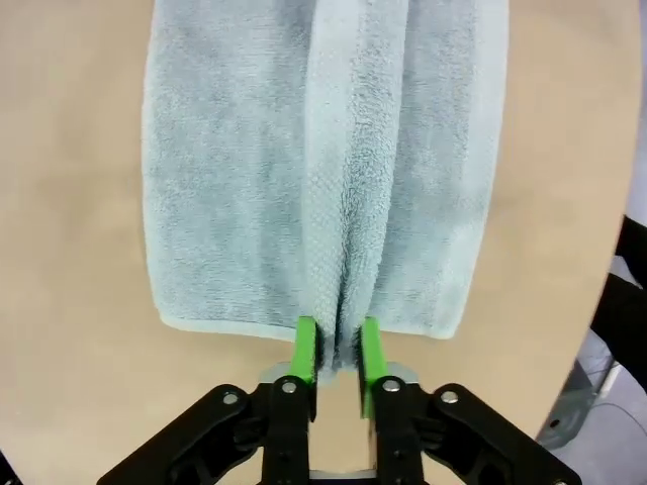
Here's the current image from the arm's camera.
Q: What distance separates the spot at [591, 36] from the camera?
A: Around 14.7 cm.
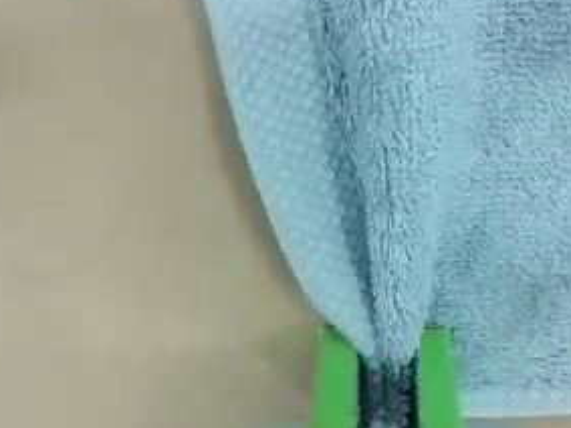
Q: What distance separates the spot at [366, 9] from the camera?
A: Around 12.6 cm.
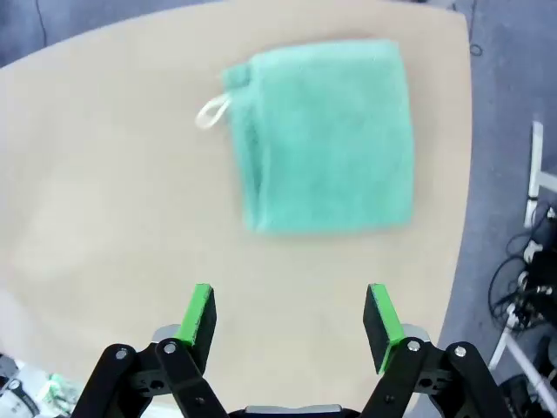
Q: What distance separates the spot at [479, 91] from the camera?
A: Around 106.4 cm.
